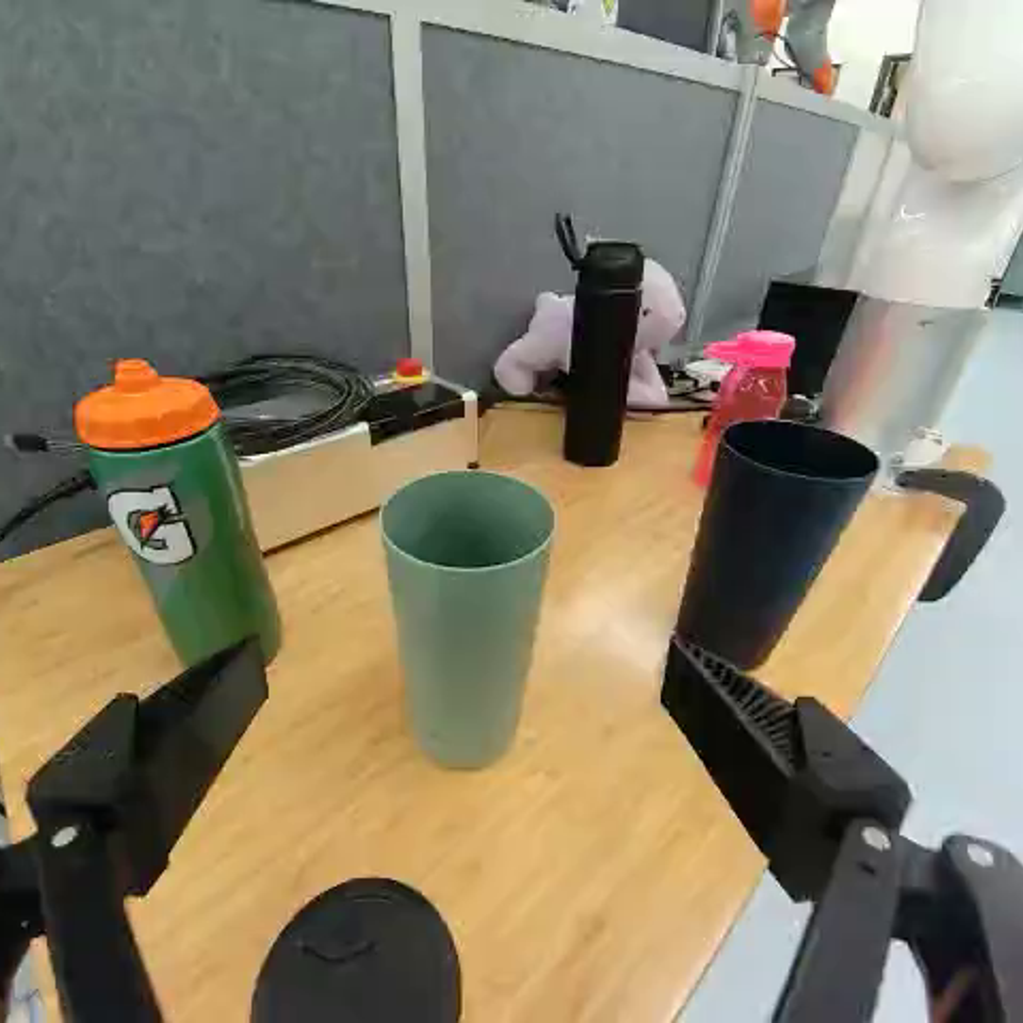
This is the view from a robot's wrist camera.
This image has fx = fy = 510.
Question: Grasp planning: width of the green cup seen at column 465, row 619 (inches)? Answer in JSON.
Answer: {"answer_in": 2.9}

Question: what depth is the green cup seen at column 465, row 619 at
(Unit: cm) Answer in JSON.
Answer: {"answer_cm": 23.2}

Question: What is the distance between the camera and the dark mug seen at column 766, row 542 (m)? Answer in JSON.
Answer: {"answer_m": 0.311}

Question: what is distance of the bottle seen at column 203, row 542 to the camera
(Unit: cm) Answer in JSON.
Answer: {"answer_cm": 30.0}

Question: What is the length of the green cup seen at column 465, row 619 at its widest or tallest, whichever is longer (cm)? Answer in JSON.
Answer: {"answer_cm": 17.5}

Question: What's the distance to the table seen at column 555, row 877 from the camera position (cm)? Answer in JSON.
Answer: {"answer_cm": 26.6}

